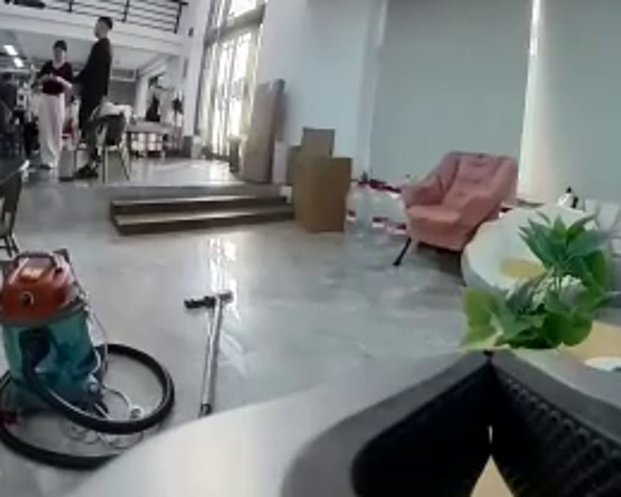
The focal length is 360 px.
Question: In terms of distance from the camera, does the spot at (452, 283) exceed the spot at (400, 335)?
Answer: yes

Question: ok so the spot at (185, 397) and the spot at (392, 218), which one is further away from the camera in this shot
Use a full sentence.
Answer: Of the spot at (185, 397) and the spot at (392, 218), the one farther from the camera is the spot at (392, 218).

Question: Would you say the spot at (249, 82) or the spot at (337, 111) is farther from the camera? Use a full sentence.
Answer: Between the spot at (337, 111) and the spot at (249, 82), the one that lies farther from the camera is the spot at (249, 82).

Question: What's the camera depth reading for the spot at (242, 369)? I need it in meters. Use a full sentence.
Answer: From the viewpoint of this photo, the spot at (242, 369) is 1.50 m away.

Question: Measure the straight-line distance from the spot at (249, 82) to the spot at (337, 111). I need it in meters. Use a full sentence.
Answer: The distance separating the spot at (249, 82) and the spot at (337, 111) is roughly 1.89 m.

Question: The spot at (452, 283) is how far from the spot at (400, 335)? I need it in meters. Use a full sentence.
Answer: The direct distance between the spot at (400, 335) and the spot at (452, 283) works out to 0.79 m.

